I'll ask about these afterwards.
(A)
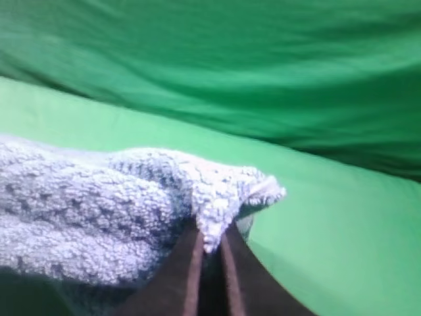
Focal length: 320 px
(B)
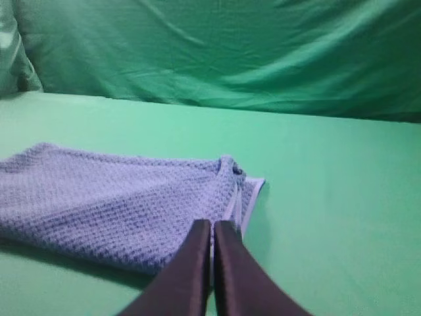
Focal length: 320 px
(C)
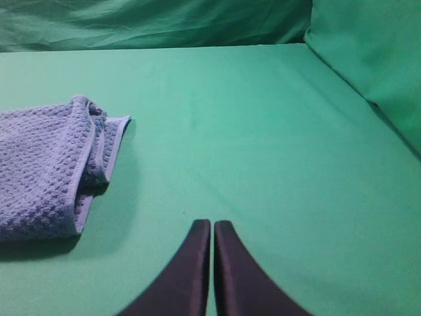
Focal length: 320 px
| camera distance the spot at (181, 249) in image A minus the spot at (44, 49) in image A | -34.7 cm |
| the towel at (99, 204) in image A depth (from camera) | 11.6 cm |
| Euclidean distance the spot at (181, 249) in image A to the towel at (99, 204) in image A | 4.0 cm |
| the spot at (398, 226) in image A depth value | 41.7 cm |
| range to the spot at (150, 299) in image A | 7.0 cm |
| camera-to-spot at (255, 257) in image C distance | 26.2 cm |
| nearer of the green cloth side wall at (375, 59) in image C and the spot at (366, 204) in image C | the spot at (366, 204) in image C |
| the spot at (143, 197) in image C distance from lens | 32.0 cm |
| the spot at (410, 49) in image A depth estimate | 30.0 cm |
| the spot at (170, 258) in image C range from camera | 26.4 cm |
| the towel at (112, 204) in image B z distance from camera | 37.9 cm |
